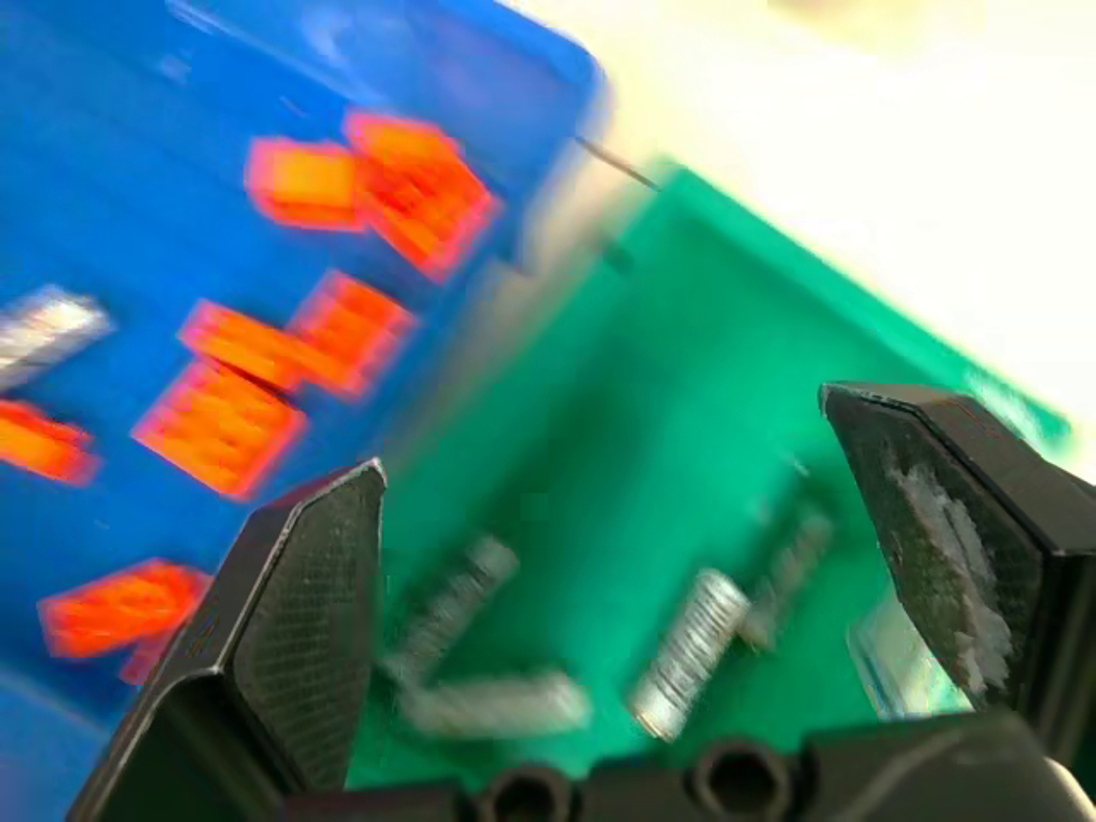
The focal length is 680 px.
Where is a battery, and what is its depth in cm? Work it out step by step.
Pixel: (706, 625)
Endpoints: (647, 730), (731, 579)
Span in pixels = sqrt((731 - 647)**2 + (730 - 579)**2) = 173 px
Physical span ~ 5.1 cm
Depth = focal length * physical span / span in pixels = 680 * 5.1 / 173 = 20.0 cm
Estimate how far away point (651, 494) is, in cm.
21.7
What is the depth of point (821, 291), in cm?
20.6
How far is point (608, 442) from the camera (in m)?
0.22
